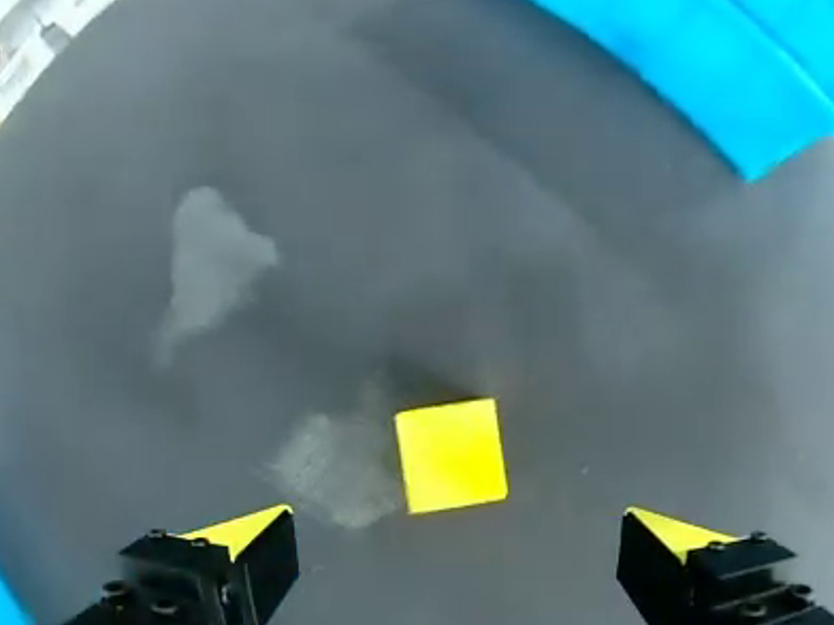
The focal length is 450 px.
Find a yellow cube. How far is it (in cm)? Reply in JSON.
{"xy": [451, 455], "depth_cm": 13.0}
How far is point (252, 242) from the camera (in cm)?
16.4
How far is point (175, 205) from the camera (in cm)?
16.3
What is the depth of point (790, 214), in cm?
18.2
